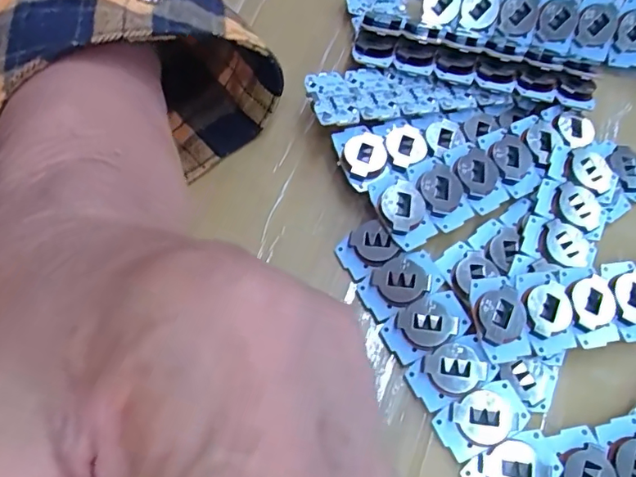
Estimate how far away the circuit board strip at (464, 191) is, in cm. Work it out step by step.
Endpoints: (382, 223), (560, 137)
True span ≈ 7.9 cm
Span in pixels = √((560 − 382)² + (223 − 137)²) = 198 px
Focal length ≈ 520 px
Depth = focal length × true span / span in pixels = 520 × 7.9 / 198 = 20.7 cm
